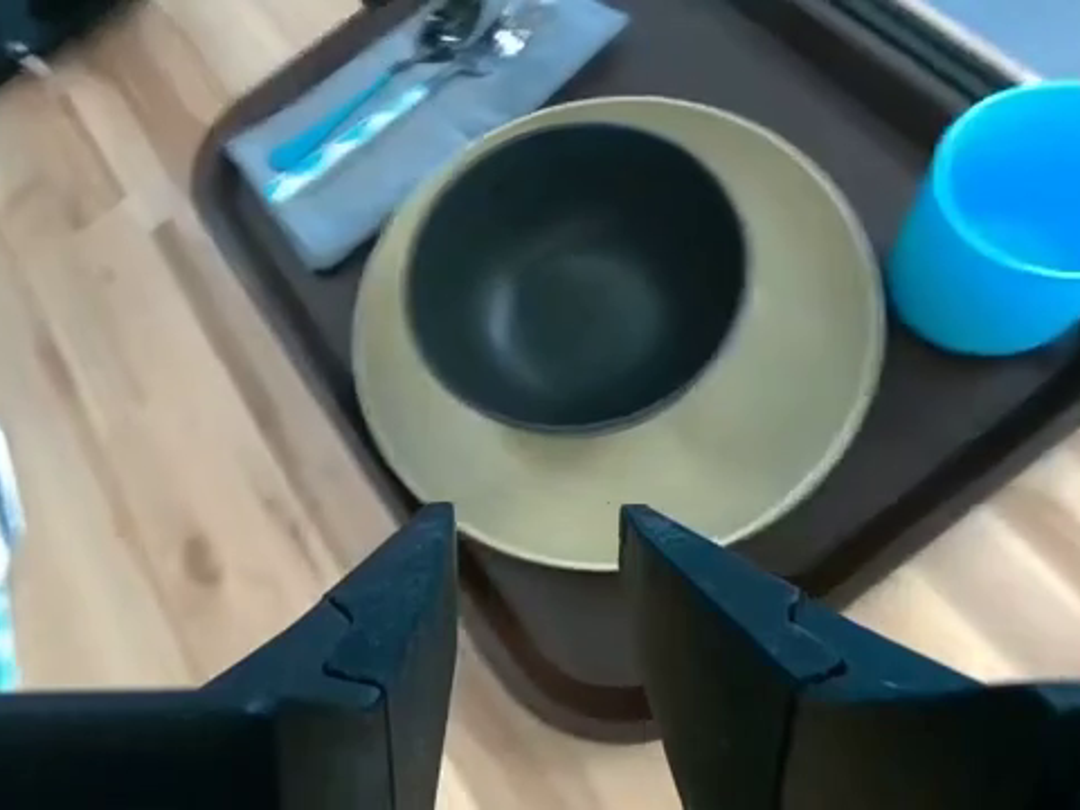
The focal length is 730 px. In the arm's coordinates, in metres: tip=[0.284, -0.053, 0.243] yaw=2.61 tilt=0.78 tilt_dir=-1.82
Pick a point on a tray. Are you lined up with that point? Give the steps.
Tray: pixel (833, 68)
Spot straight below the gripper: (654, 646)
Offset right in the picture ≈ 0.124 m
Offset up in the picture ≈ 0.302 m
Picture right, in the arm's axes = (cos(yaw), sin(yaw)) = (cos(2.61), sin(2.61)) = (-0.862, 0.507)
Picture up, in the arm's axes = (-sin(yaw), cos(yaw)) = (-0.507, -0.862)
Move = offset right × picture right + offset up × picture up = 0.124 × (-0.862, 0.507) + 0.302 × (-0.507, -0.862) = (-0.260, -0.197) m
Goal = tip + move = (0.284, -0.053) + (-0.260, -0.197) = (0.024, -0.250) m
Distance to move = √((-0.260)² + (-0.197)²) = 0.326 m
Lined up (within 0.02 m)? 0.326 ≥ 0.02, so no
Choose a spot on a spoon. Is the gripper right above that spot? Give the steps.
Spoon: pixel (453, 34)
Spot straight below the gripper: (654, 646)
Offset right in the picture ≈ -0.090 m
Offset up in the picture ≈ 0.368 m
Picture right, in the arm's axes = (cos(yaw), sin(yaw)) = (cos(2.61), sin(2.61)) = (-0.862, 0.507)
Picture up, in the arm's axes = (-sin(yaw), cos(yaw)) = (-0.507, -0.862)
Move = offset right × picture right + offset up × picture up = -0.090 × (-0.862, 0.507) + 0.368 × (-0.507, -0.862) = (-0.109, -0.363) m
Goal = tip + move = (0.284, -0.053) + (-0.109, -0.363) = (0.175, -0.416) m
Distance to move = √((-0.109)² + (-0.363)²) = 0.379 m
Lined up (within 0.02 m)? 0.379 ≥ 0.02, so no
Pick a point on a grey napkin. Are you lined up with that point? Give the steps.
Grey napkin: pixel (334, 214)
Spot straight below the gripper: (654, 646)
Offset right in the picture ≈ -0.165 m
Offset up in the picture ≈ 0.250 m
Picture right, in the arm's axes = (cos(yaw), sin(yaw)) = (cos(2.61), sin(2.61)) = (-0.862, 0.507)
Picture up, in the arm's axes = (-sin(yaw), cos(yaw)) = (-0.507, -0.862)
Move = offset right × picture right + offset up × picture up = -0.165 × (-0.862, 0.507) + 0.250 × (-0.507, -0.862) = (0.015, -0.299) m
Goal = tip + move = (0.284, -0.053) + (0.015, -0.299) = (0.299, -0.352) m
Distance to move = √(0.015² + (-0.299)²) = 0.299 m
Lined up (within 0.02 m)? 0.299 ≥ 0.02, so no
